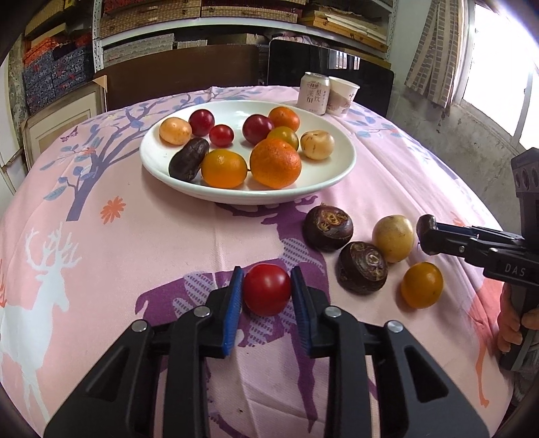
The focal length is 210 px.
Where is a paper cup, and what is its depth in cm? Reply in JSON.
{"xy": [343, 90], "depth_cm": 35.4}
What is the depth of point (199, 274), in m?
0.14
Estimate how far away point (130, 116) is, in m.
0.33
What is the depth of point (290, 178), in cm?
17.3
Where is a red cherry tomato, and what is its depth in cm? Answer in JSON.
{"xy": [266, 285], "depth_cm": 11.0}
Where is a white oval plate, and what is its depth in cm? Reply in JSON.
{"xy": [319, 175], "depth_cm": 21.3}
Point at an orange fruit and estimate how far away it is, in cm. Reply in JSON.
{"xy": [274, 161], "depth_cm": 16.5}
